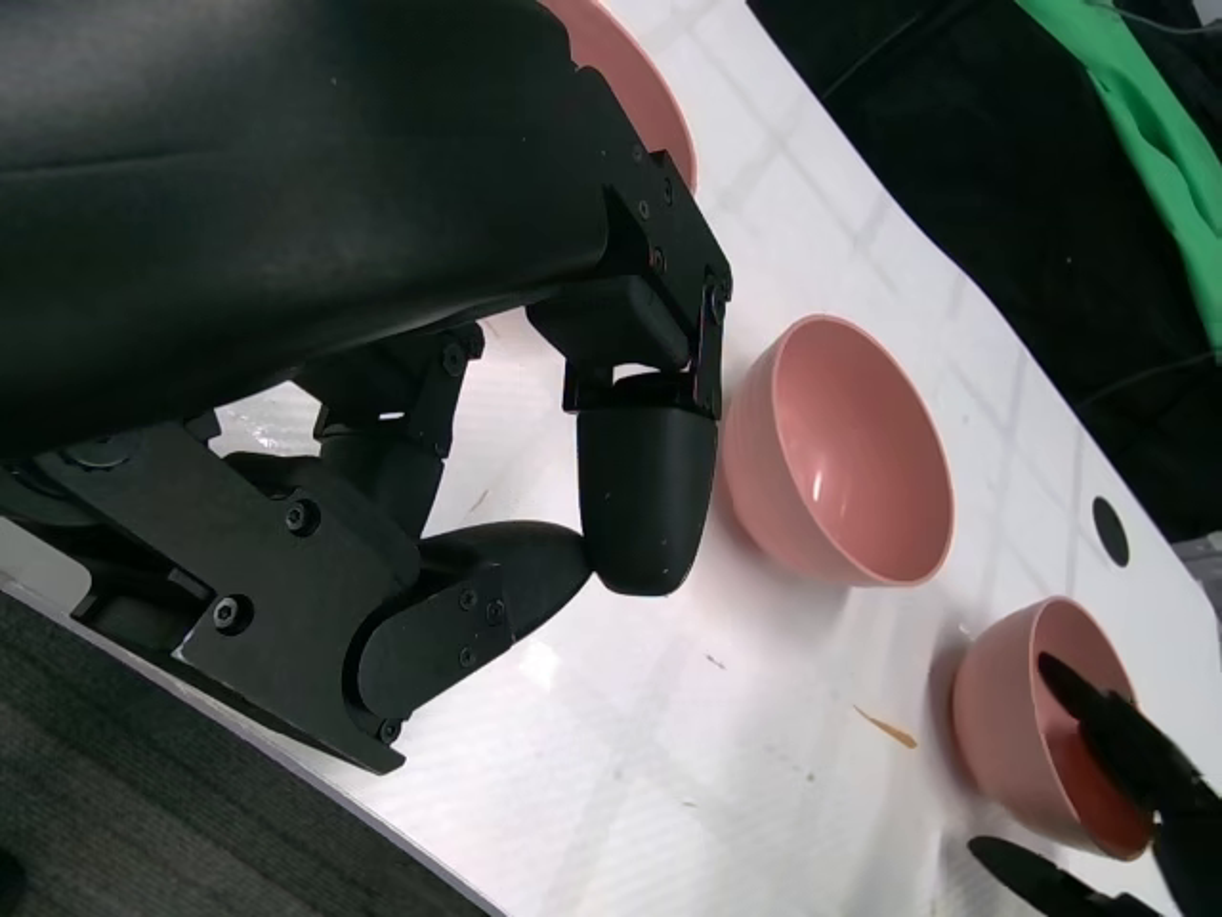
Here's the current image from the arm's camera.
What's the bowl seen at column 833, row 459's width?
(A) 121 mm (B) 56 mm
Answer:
A
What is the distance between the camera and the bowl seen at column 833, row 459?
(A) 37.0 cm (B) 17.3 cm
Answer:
A
